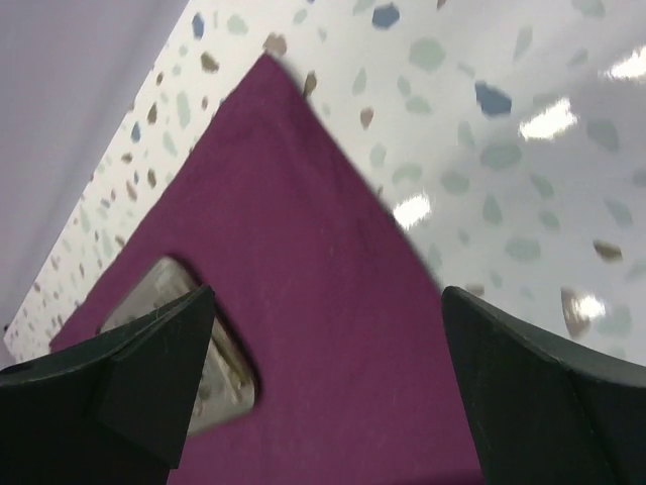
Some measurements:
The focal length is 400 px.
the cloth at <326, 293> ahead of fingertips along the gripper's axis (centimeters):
8
